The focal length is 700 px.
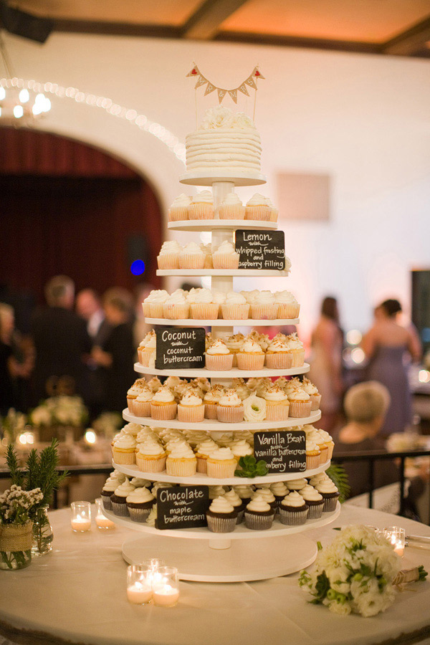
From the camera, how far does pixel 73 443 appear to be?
529cm

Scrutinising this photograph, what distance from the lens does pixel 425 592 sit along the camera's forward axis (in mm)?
2574

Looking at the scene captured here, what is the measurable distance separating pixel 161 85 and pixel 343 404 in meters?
4.33

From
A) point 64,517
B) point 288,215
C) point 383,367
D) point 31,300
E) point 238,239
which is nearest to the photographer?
point 238,239

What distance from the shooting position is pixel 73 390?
6.96 metres

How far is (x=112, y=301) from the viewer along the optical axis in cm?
700

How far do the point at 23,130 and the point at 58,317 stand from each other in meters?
3.16

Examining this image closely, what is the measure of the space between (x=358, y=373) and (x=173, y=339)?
622cm

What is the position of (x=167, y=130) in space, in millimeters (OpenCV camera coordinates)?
(-573, -2307, 8406)

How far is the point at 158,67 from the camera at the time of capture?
8.27 m

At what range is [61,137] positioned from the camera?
352 inches

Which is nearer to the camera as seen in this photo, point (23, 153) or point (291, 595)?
point (291, 595)

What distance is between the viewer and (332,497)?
2943 millimetres

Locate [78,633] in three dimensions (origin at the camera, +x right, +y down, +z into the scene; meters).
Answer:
(-0.43, 0.99, 2.22)

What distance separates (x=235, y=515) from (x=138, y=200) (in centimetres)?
998

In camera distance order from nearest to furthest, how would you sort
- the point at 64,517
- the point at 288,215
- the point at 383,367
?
the point at 64,517 → the point at 383,367 → the point at 288,215

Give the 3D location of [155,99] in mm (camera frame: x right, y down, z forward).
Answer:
(-710, -2649, 8289)

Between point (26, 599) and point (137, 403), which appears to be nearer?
point (26, 599)

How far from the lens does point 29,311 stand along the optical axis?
1104cm

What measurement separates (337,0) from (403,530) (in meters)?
6.15

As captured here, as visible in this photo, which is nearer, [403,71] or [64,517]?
[64,517]

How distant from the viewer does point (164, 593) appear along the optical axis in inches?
95.8

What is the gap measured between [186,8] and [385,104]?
3.05 m
